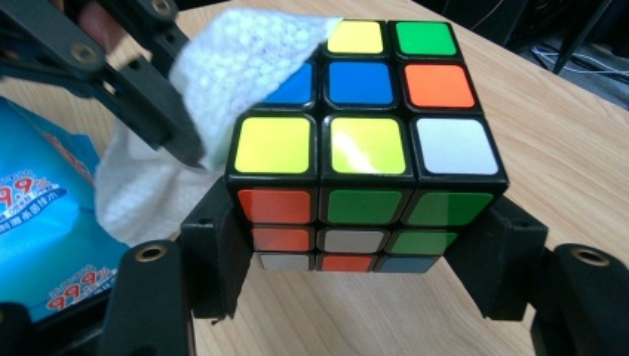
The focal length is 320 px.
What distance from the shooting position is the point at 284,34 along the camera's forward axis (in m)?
0.08

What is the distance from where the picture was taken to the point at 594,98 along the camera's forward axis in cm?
31.6

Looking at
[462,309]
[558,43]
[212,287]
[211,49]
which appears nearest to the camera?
[212,287]

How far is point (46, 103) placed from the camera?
27.5 centimetres

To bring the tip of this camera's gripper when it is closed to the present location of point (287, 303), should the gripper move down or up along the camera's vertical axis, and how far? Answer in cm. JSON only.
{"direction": "down", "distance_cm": 6.2}

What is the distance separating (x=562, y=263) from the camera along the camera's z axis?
0.185 ft

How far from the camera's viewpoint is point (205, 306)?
0.07 metres

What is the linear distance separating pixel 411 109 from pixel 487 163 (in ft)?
0.06

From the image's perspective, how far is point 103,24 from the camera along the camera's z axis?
0.11 meters

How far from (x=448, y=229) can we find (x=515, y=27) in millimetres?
1607

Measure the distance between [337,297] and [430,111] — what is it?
0.460ft

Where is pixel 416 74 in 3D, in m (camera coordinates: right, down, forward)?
(0.022, -0.022, 0.070)

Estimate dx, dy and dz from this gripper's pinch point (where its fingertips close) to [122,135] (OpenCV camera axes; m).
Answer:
(-0.083, -0.023, 0.011)

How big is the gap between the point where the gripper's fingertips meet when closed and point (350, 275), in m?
0.09

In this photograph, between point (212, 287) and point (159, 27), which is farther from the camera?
point (159, 27)

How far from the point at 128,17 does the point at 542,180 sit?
0.907 ft

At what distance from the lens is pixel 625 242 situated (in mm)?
211

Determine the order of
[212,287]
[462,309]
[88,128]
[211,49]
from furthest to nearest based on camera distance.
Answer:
[88,128] → [462,309] → [211,49] → [212,287]

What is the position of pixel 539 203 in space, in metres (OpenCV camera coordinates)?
(0.160, 0.019, 0.228)

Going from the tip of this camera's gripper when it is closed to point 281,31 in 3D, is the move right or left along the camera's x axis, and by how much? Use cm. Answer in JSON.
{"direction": "left", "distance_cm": 1.7}

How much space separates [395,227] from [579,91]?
1.212 ft

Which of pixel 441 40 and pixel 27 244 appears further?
pixel 27 244

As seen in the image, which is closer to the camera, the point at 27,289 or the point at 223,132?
the point at 223,132

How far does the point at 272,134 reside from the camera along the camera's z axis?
61mm

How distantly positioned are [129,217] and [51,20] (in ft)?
0.25

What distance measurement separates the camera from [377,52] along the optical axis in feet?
0.24

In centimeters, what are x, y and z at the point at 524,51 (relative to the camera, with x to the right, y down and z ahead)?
(96.8, -58.2, 147.2)
